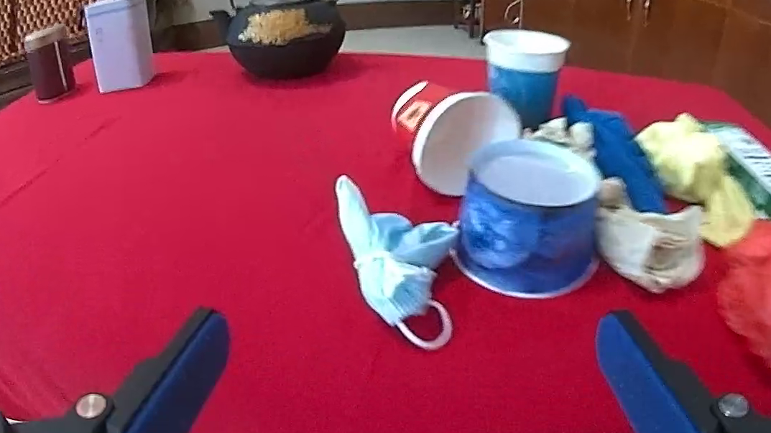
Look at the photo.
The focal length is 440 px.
Would choosing the jar located at (x=49, y=63) be an error if the request was for whichever of the jar located at (x=49, y=63) and the tipped red-and-white cup located at (x=455, y=135) is further right in the image?
Answer:
yes
Would the tin located at (x=118, y=42) get closer to the centre if the camera's view shifted right?
Answer:
no
For an observer way out past the tipped red-and-white cup located at (x=455, y=135) and the jar located at (x=49, y=63), facing the camera, which would be the foreground object, the jar located at (x=49, y=63) or the tipped red-and-white cup located at (x=455, y=135)?
Answer:
the jar
Pulling the blue paper bowl located at (x=527, y=225) to centre it in the picture: is the trailing edge its right or left side?
Answer:
right
After rotating the photo 90 degrees counterclockwise, is the tipped red-and-white cup located at (x=455, y=135) lower or higher than the black teapot located at (x=285, y=34)?
Answer:
higher
Which is nearer to bumping into the top border of the picture: the light blue face mask located at (x=392, y=263) or the jar located at (x=49, y=63)?
Answer:
the jar
